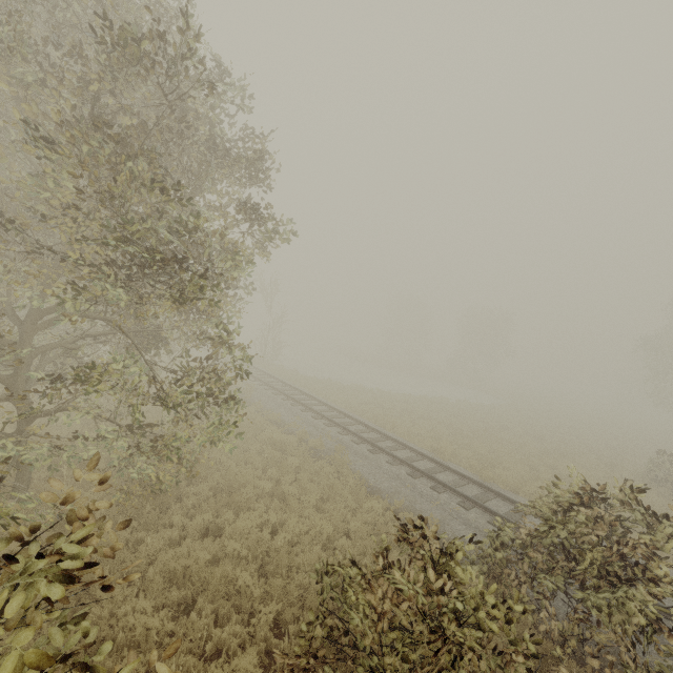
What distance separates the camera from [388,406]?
77.4ft

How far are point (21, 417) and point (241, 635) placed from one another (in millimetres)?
5087

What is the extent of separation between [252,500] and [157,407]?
718cm

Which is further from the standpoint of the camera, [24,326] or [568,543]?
[24,326]

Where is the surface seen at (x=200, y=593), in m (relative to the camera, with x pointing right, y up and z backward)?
(-2.47, -4.66, -6.10)

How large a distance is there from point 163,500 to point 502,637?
7.77 meters

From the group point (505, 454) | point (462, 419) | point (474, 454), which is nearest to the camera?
point (474, 454)

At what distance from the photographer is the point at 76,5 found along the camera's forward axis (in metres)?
5.65

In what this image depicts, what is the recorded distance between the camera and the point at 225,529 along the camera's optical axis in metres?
7.63

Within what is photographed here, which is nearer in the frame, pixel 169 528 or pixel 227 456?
pixel 169 528

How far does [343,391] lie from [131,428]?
18.5 m

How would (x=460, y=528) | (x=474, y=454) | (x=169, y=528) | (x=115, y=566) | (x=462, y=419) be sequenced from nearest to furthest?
1. (x=115, y=566)
2. (x=169, y=528)
3. (x=460, y=528)
4. (x=474, y=454)
5. (x=462, y=419)

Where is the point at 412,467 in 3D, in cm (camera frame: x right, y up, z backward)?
(281, -482, -1238)

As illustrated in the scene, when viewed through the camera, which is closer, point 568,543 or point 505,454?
point 568,543

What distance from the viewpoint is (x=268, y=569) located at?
7086mm

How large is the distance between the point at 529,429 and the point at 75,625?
2656 cm

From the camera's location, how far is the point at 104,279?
4.78 meters

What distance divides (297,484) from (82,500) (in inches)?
329

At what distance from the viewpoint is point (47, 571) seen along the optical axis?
7.48ft

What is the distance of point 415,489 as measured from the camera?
11148mm
